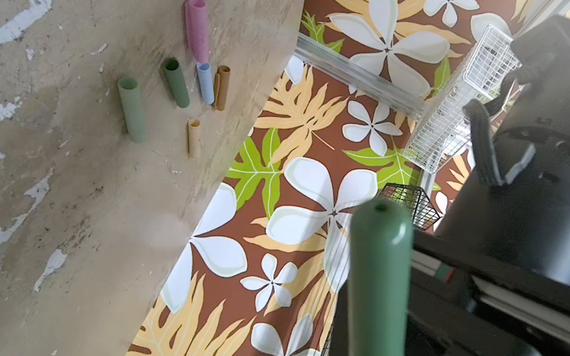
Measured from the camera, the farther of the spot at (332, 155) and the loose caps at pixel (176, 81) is the spot at (332, 155).
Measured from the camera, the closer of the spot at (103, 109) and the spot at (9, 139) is the spot at (9, 139).
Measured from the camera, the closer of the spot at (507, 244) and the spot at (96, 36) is the spot at (507, 244).
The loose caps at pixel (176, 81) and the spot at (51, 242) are 5.9 in apart.
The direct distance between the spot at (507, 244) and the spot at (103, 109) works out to 10.8 in.
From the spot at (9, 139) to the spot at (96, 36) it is 2.9 in.
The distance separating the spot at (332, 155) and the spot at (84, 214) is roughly 21.2 in.
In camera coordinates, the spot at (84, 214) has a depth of 12.6 in.
